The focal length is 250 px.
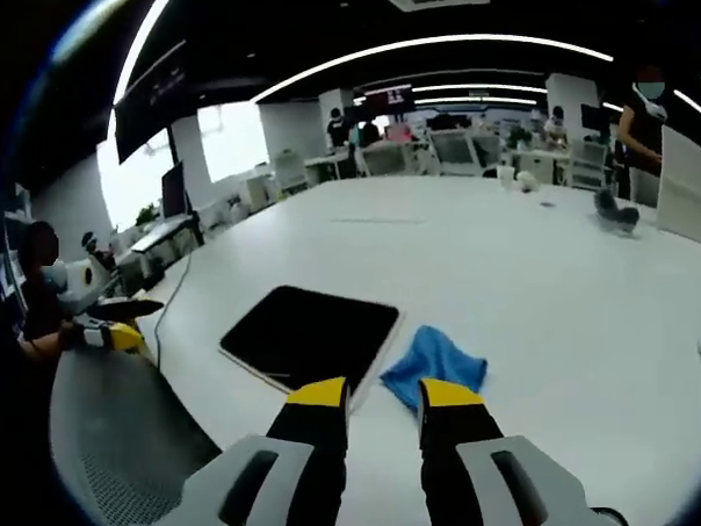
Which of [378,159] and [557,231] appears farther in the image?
[378,159]

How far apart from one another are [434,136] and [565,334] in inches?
76.91

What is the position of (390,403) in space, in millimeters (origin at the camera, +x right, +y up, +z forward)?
(35, -129, 197)

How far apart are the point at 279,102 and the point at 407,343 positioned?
6581 millimetres

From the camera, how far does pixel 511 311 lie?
0.839 feet

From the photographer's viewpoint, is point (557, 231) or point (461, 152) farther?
point (461, 152)

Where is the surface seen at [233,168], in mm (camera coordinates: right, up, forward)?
(-2530, 2018, 4602)

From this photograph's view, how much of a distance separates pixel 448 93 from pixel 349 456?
20.800 ft

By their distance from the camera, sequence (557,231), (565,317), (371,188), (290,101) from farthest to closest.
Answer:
1. (290,101)
2. (371,188)
3. (557,231)
4. (565,317)

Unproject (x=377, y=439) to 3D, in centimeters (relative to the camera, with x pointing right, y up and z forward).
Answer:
(2.0, -14.8, 16.8)

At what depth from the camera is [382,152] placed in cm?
197.7

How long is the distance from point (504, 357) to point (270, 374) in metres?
0.255

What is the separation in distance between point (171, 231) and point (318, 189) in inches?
28.37

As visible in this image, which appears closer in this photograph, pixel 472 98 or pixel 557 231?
pixel 557 231

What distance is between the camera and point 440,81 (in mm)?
4285

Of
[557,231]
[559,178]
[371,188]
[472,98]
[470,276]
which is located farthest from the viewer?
[472,98]

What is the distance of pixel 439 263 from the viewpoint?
1.275 feet

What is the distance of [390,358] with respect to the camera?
244mm

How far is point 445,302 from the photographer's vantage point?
302 millimetres

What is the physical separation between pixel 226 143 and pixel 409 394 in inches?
222.97

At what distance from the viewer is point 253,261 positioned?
0.548 m

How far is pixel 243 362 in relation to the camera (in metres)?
0.269

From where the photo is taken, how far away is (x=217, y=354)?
0.294m
